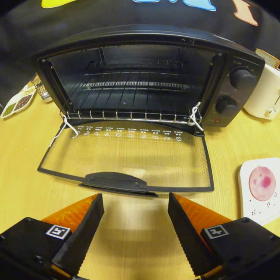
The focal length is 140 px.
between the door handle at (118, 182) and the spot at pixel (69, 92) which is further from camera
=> The spot at pixel (69, 92).
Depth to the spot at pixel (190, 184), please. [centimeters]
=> ~18.4 centimeters.
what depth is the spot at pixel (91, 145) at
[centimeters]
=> ~22.4 centimeters.
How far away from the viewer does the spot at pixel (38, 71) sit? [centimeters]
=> ~13.8 centimeters.
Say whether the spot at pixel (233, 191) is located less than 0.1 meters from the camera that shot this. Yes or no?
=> No.
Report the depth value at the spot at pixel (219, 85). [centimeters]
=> ~15.8 centimeters.
